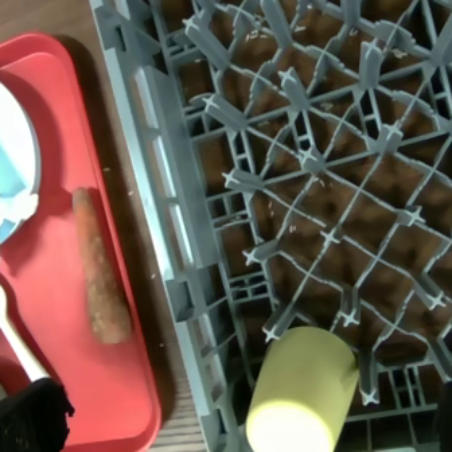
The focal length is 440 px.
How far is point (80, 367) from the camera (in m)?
0.43
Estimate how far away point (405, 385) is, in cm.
34.5
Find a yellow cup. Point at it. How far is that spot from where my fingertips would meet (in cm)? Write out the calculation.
Where the fingertips would meet: pixel (247, 401), depth ~ 9.5 cm
Yellow cup: pixel (308, 377), depth ~ 28.7 cm
Ahead = object depth - fingertip depth = 28.7 - 9.5 = 19.2 cm
Right of the fingertips ~ 4.0 cm
Down from the fingertips ~ 5.5 cm
Straight-line distance = sqrt(ahead**2 + right**2 + down**2) = sqrt(19.2**2 + 4.0**2 + 5.5**2) = 20.4 cm
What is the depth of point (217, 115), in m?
0.30
